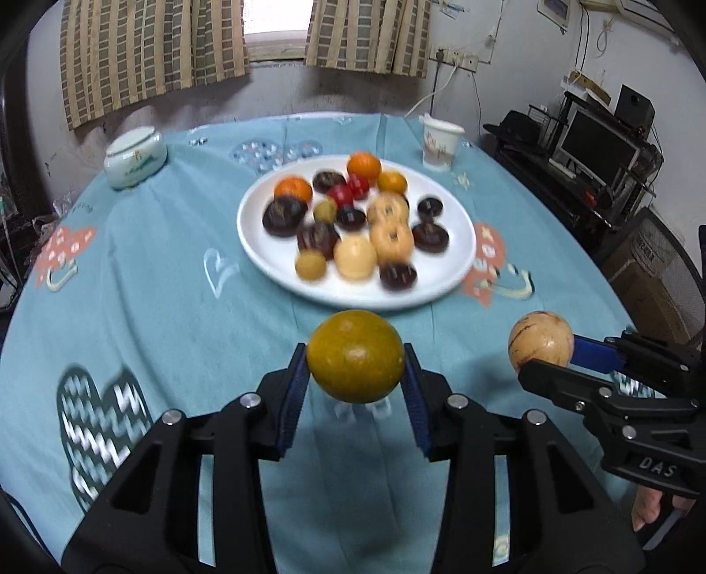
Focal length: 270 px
The physical width of the round yellow-green fruit seen at (355, 355) comes out to 0.04 m.
The paper cup seen at (441, 141) and the lidded ceramic bowl seen at (136, 155) are 0.52 m apart.
In camera coordinates, the white oval plate seen at (450, 273) has a depth of 0.24 m.
